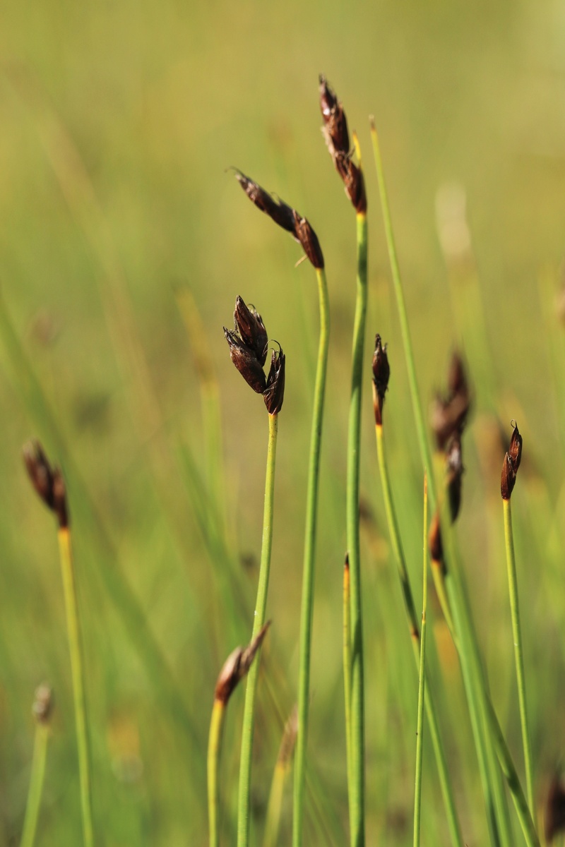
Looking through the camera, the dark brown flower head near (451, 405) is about 0.141 m away.
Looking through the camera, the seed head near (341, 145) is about 0.118 m away.
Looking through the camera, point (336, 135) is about 0.118 m away.
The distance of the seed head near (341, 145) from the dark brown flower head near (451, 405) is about 0.035 m.
